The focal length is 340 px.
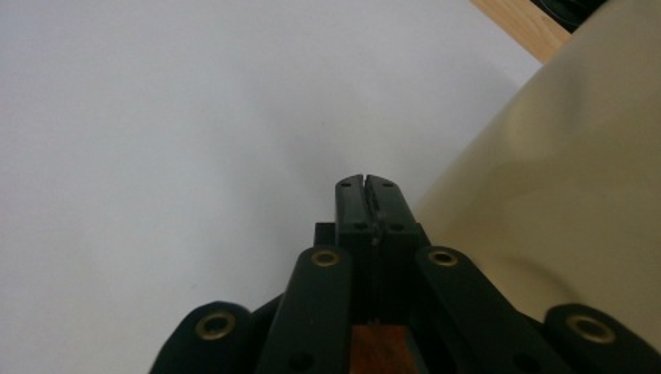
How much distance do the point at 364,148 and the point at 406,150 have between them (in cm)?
2.1

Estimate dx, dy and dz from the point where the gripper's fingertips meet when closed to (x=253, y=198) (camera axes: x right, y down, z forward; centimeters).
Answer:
(-4.0, -0.2, 2.6)

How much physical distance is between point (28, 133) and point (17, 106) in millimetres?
15

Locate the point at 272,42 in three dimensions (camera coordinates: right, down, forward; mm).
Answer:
(-31, -77, 182)

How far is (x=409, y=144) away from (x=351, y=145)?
0.03 meters

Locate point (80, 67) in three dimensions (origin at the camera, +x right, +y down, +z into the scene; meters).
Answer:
(-0.113, -0.054, 0.152)

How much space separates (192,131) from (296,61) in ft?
0.22

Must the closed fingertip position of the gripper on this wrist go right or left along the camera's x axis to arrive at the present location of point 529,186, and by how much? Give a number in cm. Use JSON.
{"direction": "right", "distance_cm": 3.5}

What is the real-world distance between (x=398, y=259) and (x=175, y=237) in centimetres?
9.1

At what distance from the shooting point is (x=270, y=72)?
0.564 feet

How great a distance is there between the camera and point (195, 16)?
180mm

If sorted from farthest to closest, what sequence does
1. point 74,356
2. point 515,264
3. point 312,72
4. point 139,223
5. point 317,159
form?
point 312,72, point 317,159, point 139,223, point 74,356, point 515,264

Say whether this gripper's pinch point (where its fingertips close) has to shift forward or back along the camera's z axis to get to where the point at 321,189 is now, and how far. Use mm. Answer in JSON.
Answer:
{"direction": "forward", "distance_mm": 35}

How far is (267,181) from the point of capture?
144 mm

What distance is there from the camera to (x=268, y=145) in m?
0.15

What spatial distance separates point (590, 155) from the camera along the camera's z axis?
0.06 m

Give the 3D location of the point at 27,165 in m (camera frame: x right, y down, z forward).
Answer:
(-0.115, -0.008, 0.128)

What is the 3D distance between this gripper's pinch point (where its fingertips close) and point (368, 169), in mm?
47

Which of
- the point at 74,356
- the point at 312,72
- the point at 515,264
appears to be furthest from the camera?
the point at 312,72

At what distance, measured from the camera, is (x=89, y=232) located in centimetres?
12.1

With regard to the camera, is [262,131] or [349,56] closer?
[262,131]

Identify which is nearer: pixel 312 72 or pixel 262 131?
pixel 262 131

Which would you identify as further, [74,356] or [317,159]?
[317,159]

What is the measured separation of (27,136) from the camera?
0.13 metres

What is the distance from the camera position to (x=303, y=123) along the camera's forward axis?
0.528 feet

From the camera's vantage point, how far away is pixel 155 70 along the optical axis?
159mm

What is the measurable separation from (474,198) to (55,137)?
157mm
